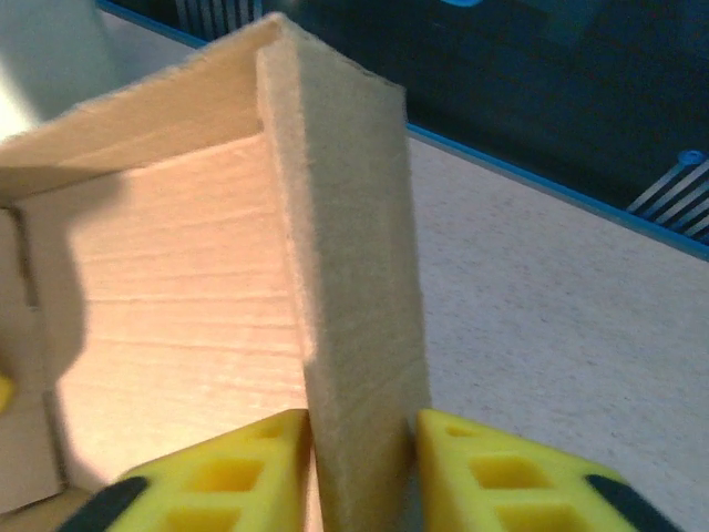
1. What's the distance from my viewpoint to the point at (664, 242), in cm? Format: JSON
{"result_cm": 50.5}
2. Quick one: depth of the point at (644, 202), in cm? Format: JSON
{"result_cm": 50.7}
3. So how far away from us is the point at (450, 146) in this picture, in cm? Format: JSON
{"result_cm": 52.7}
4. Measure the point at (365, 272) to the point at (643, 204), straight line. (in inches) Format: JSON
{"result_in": 21.7}
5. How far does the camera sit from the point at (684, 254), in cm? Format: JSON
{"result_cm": 49.6}
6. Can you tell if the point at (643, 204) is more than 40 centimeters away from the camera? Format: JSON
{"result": true}
